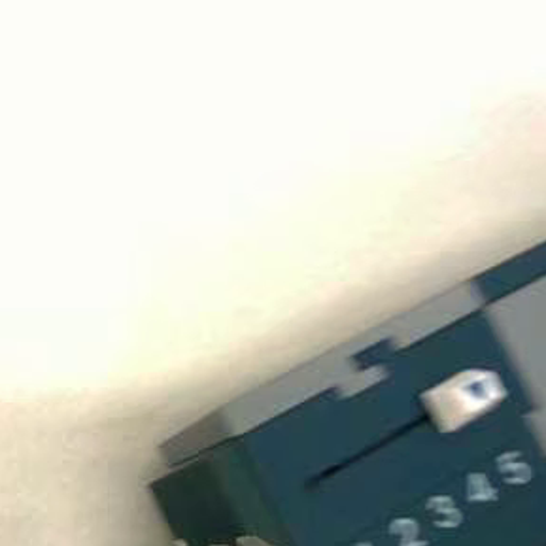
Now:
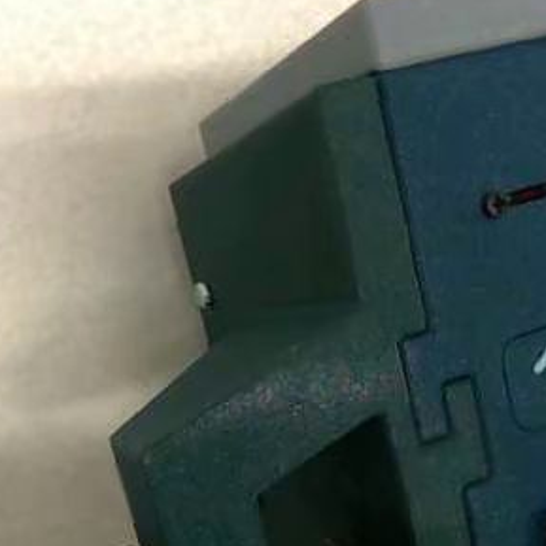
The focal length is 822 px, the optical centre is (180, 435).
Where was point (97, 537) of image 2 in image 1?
out of view
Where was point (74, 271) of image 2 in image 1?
[98, 533]
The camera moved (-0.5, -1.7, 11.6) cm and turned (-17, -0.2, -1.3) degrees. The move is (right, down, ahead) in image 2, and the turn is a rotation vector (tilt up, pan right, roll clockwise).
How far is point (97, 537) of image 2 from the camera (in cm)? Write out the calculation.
In image 1: out of view, so can't triangulate
Estimated depth ≈ 19.8 cm
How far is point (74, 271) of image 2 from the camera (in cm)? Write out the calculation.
In image 1: (98, 533)
Lens distortion: small
Without the rotation = (98, 533) rotated by (17, 0.2, 1.3) degrees = (101, 285)
Disparity in x = 101 - 74 = 27 px
Pixels from centre = 101 - 180 = -79 px
Depth = (focal length · move right - pixels from centre · move ahead) / disparity = (822 · (-0.5) - (-79) · 11.6) / 27 = (-411 - (-916.4)) / 27 = 505.4 / 27 = 18.7 cm
